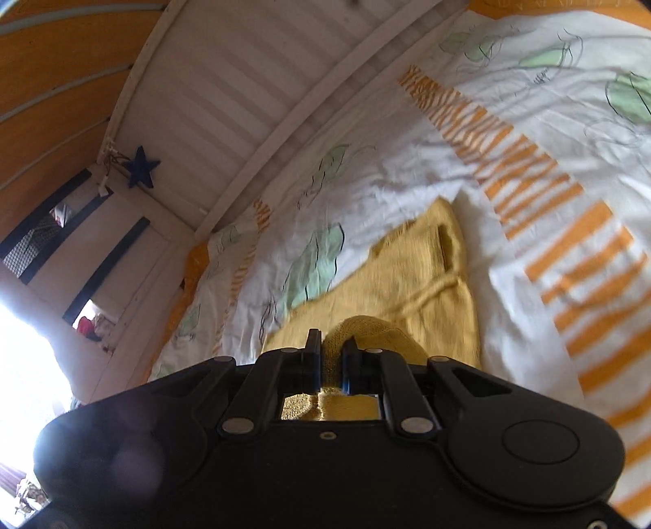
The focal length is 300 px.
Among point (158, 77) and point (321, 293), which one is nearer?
point (321, 293)

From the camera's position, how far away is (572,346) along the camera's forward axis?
15.1 centimetres

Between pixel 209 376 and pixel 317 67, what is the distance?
1.228m

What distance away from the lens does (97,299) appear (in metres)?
1.014

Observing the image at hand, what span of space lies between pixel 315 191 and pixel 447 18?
33.42 inches

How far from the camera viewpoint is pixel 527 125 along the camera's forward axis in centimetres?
30.7

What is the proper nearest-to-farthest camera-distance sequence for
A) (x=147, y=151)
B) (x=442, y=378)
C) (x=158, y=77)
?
(x=442, y=378) < (x=158, y=77) < (x=147, y=151)

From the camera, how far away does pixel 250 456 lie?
4.8 centimetres

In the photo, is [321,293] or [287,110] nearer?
[321,293]

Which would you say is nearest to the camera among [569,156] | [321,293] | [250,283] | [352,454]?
[352,454]

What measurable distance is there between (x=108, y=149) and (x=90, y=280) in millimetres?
656

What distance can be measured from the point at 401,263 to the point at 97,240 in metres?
1.392

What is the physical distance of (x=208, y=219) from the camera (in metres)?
1.462

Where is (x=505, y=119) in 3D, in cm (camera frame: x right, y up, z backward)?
(26.0, 21.7, -35.5)

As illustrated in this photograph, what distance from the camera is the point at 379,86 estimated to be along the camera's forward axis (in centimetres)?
97.4

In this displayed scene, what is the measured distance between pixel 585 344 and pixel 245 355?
1.992 feet

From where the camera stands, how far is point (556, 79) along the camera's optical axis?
28.3 cm

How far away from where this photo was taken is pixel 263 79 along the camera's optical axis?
41.22 inches

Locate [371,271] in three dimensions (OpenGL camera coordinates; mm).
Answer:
(57, -7, -408)

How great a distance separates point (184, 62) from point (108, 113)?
0.459 meters

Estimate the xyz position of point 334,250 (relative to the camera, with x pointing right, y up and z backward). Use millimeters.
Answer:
(10, 30, -561)

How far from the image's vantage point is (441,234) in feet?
1.091

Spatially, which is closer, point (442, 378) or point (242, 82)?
point (442, 378)
